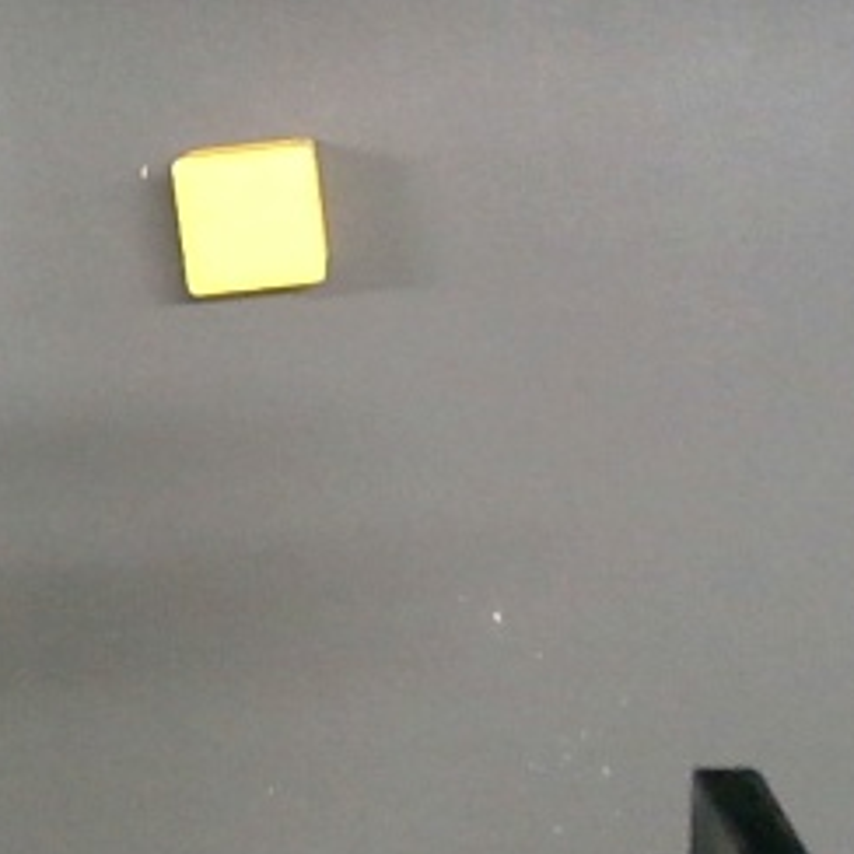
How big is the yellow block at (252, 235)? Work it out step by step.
Actual size ≈ 5.3 cm
Edge pixels: (241, 144), (260, 289)
Size in pixels = √((260 - 241)² + (289 - 144)²) = 146 px
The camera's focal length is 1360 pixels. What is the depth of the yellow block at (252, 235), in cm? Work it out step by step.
Depth = focal length × actual size / size in pixels = 1360 × 5.3 / 146 = 49.4 cm
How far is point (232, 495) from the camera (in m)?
0.561
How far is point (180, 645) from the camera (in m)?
0.572
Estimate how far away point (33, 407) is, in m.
0.553
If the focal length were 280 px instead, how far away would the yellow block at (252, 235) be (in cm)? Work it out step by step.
Depth = focal length × actual size / size in pixels = 280 × 5.3 / 146 = 10.2 cm
